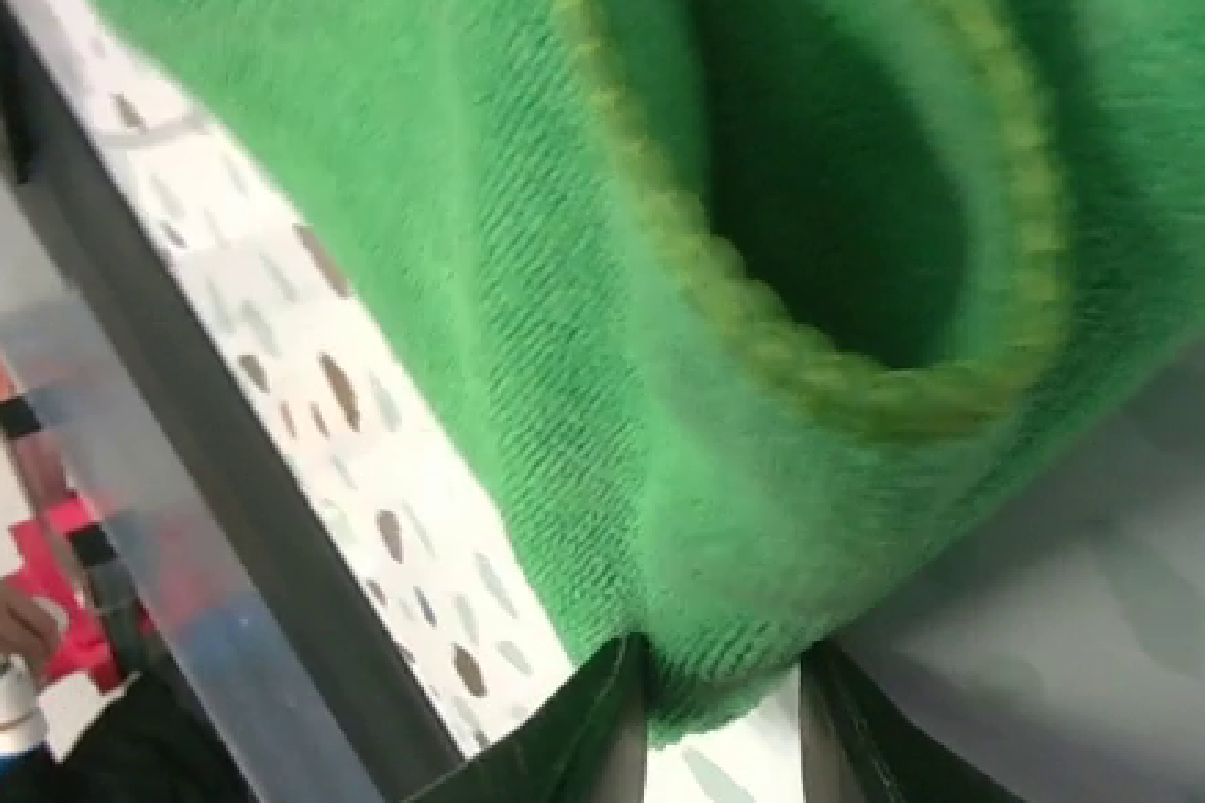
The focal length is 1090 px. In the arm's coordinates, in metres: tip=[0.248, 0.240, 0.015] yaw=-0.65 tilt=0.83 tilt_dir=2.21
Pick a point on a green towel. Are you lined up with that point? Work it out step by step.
Green towel: pixel (768, 196)
Going straight down, the gripper lands at: (721, 666)
Offset right in the picture: about 0.003 m
Offset up in the picture: about 0.067 m
Picture right, in the arm's axes = (cos(yaw), sin(yaw)) = (cos(-0.65), sin(-0.65)) = (0.796, -0.605)
Picture up, in the arm's axes = (-sin(yaw), cos(yaw)) = (0.605, 0.796)
Move = offset right * picture right + offset up * picture up = 0.003 * (0.796, -0.605) + 0.067 * (0.605, 0.796) = (0.043, 0.052) m
New position = tip + move = (0.248, 0.240) + (0.043, 0.052) = (0.291, 0.292) m
Distance to move = sqrt(0.043^2 + 0.052^2) = 0.067 m
Lined up (within 0.02 m)? 0.067 >= 0.02, so no
